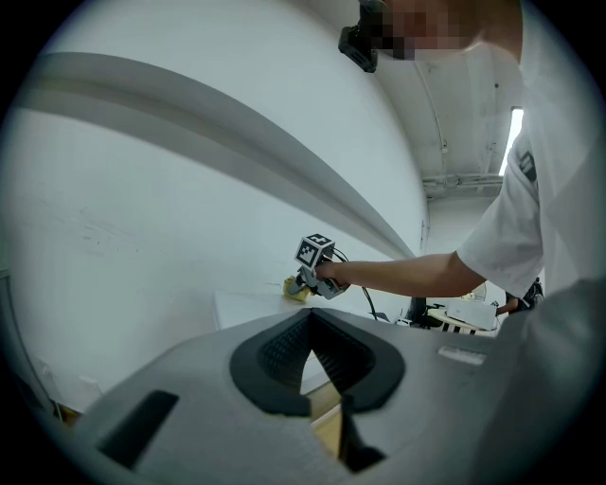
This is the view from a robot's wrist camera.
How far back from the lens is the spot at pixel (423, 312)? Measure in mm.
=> About 2184 millimetres.
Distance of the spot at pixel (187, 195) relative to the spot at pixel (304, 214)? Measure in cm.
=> They're about 46.9 centimetres apart.
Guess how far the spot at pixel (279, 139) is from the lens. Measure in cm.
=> I'd say 42.1 centimetres.
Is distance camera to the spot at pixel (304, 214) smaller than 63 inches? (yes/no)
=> Yes
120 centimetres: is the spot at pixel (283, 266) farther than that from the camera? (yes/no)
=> No
